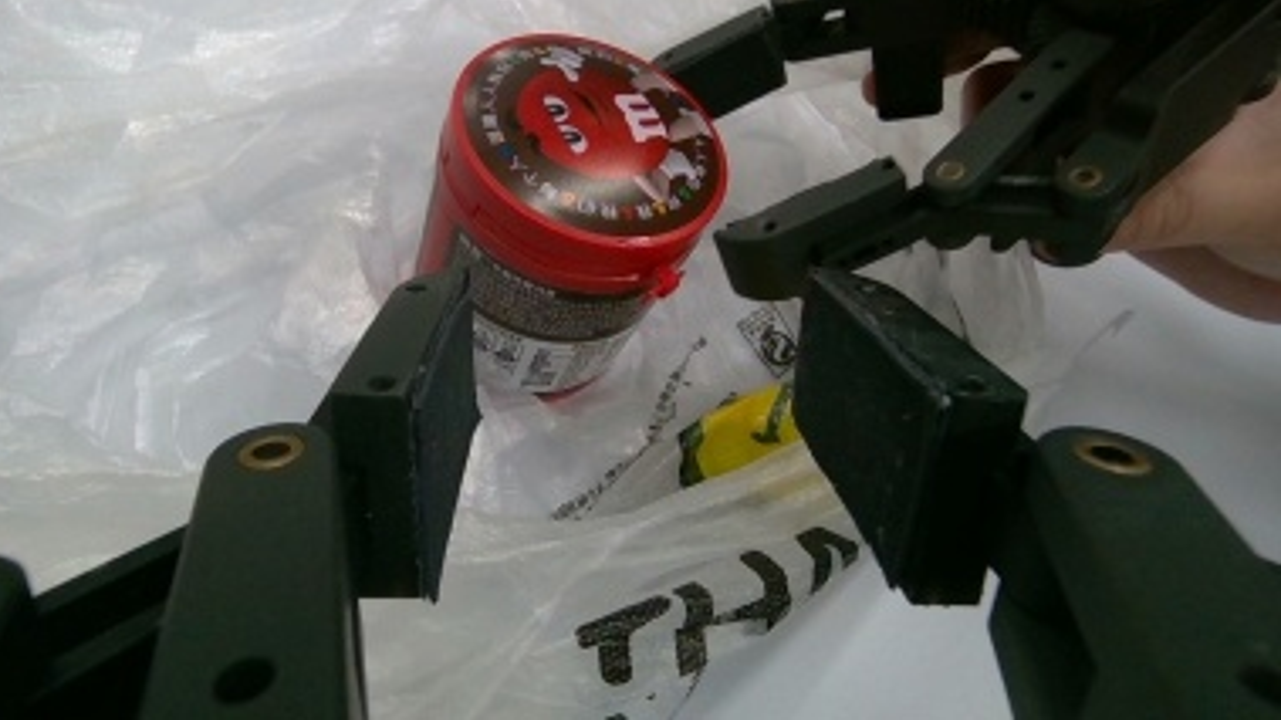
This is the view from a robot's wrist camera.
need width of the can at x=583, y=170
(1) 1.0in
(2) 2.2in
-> (2) 2.2in
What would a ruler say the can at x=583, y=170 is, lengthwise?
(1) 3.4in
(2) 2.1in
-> (1) 3.4in
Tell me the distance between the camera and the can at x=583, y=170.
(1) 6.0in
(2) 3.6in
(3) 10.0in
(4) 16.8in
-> (1) 6.0in
